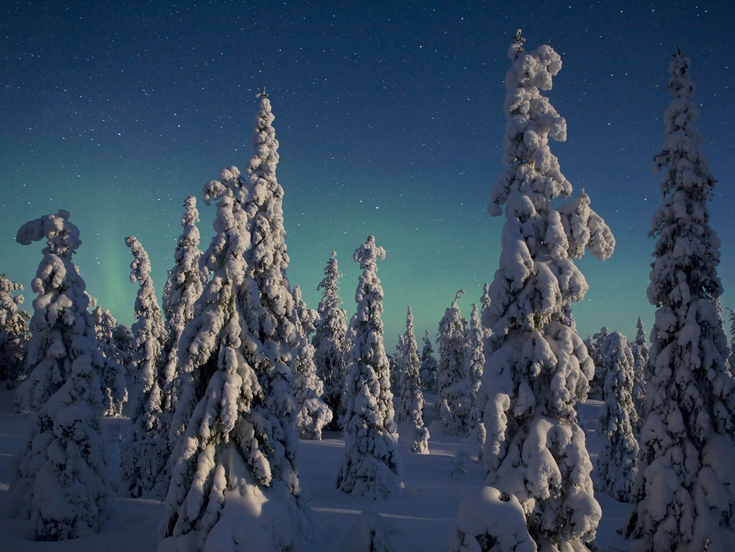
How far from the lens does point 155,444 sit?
70.8ft

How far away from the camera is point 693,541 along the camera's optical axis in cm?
1200

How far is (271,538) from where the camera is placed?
1179 cm

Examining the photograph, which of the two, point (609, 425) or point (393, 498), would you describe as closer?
point (393, 498)

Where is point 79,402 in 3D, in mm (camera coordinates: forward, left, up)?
(15163, 10021, -4385)

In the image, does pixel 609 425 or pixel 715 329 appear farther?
pixel 609 425

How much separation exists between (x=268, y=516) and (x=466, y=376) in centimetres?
4263

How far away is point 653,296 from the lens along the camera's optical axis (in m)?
14.1

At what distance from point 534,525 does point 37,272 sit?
17.2 meters

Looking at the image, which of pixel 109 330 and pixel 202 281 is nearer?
pixel 202 281

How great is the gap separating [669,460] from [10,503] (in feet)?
71.1

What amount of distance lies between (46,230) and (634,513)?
73.5ft

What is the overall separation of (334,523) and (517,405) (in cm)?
1256

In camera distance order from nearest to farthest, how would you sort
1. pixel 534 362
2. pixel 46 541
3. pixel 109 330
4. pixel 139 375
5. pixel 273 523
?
pixel 534 362 < pixel 273 523 < pixel 46 541 < pixel 139 375 < pixel 109 330

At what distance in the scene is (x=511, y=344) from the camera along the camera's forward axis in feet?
33.5

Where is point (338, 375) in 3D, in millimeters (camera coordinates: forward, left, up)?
(47213, 3164, -10783)

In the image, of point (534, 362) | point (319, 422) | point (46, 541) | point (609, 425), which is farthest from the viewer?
point (319, 422)

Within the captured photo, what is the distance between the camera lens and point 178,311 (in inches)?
858

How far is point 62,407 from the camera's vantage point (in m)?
14.9

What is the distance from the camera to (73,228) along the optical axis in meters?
16.4

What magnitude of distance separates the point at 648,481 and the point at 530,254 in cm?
890

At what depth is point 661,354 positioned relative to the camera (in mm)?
13499

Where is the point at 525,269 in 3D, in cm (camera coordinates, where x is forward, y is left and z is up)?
(963, -353, 15)
